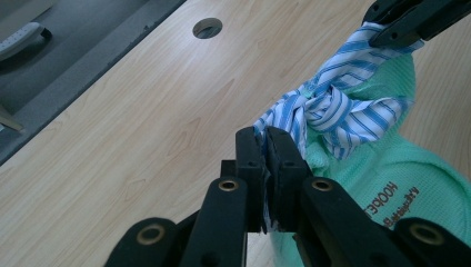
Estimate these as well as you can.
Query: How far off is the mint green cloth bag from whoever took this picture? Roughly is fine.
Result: About 23 cm
